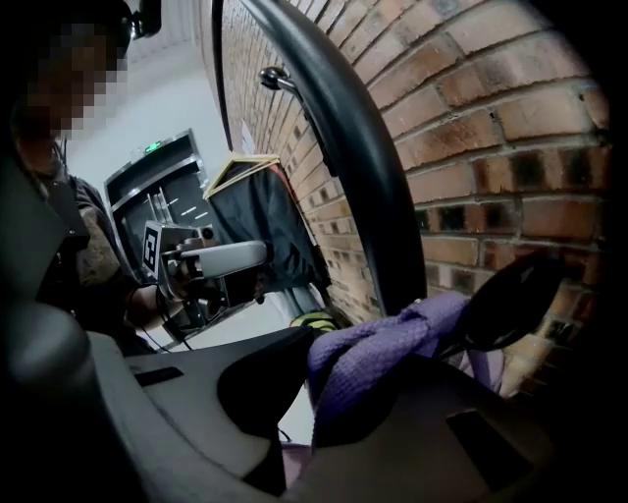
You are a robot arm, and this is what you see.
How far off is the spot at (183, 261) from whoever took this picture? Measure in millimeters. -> approximately 145 mm
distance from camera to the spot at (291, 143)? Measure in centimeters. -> approximately 50.6 cm
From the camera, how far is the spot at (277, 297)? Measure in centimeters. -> approximately 94.5 cm
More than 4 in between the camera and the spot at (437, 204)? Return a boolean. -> true
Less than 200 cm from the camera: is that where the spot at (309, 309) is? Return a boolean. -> true
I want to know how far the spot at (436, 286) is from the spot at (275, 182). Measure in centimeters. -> approximately 72.9 cm
